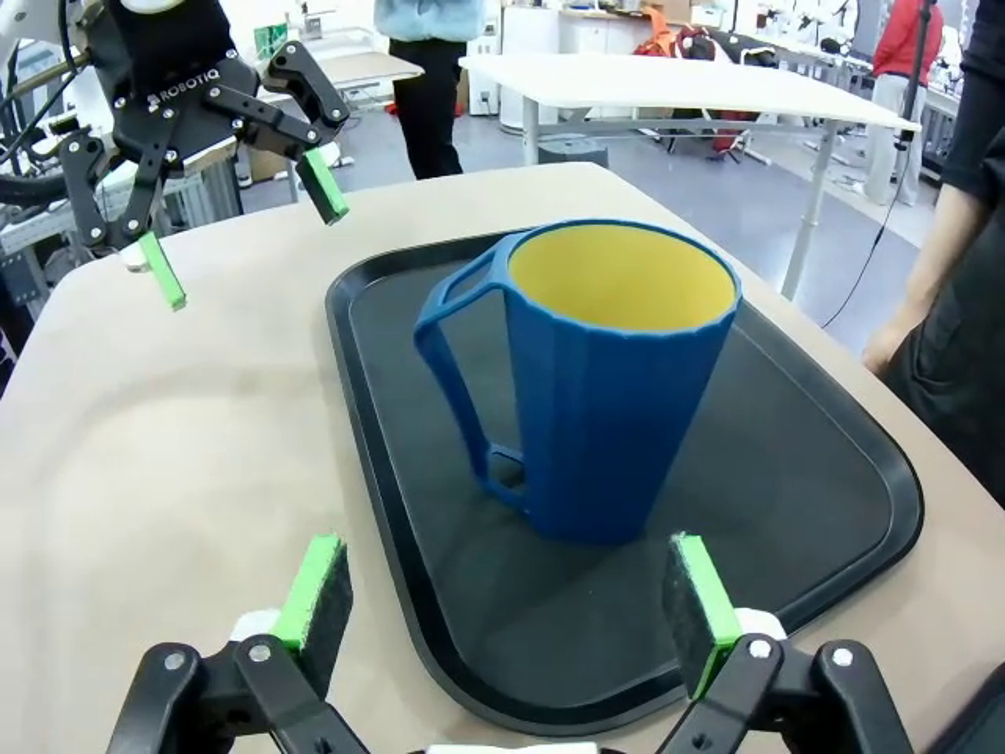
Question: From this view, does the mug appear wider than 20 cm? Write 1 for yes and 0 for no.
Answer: 0

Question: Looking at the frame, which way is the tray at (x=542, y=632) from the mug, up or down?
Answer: Down

